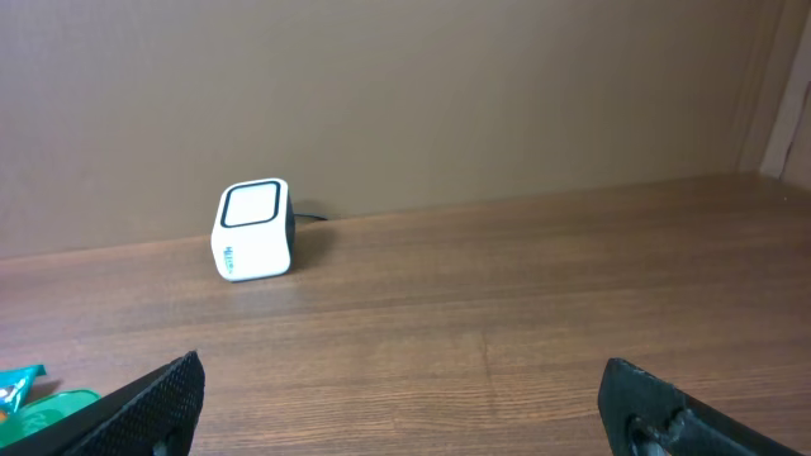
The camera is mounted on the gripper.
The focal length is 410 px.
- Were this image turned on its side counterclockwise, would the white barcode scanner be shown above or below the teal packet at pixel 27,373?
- above
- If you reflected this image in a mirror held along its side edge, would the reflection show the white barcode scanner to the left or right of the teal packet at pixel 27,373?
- left
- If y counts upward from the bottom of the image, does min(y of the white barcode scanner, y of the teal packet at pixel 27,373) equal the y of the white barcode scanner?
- no
